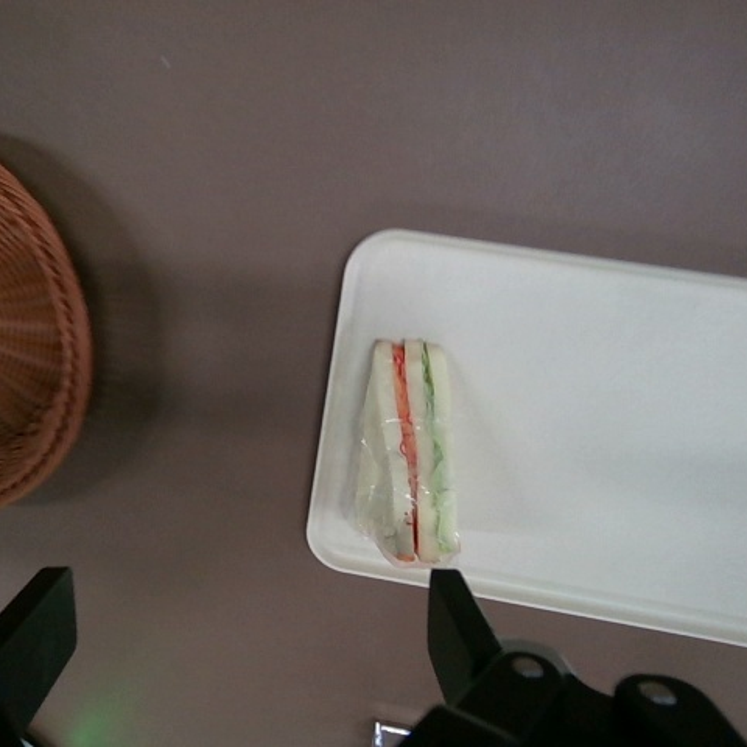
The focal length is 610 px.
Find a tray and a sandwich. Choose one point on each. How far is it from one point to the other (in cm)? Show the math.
Tray: at (624, 389), depth ≈ 41.3 cm
Sandwich: at (406, 494), depth ≈ 37.6 cm
Gap across the image ≈ 16.9 cm
Depth gap = 41.3 - 37.6 = 3.7 cm
Distance = sqrt(gap across the image^2 + depth gap^2) = sqrt(16.9^2 + 3.7^2) = 17.3 cm
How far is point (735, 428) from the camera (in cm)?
41.1
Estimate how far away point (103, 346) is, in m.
0.46
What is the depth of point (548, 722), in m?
0.09
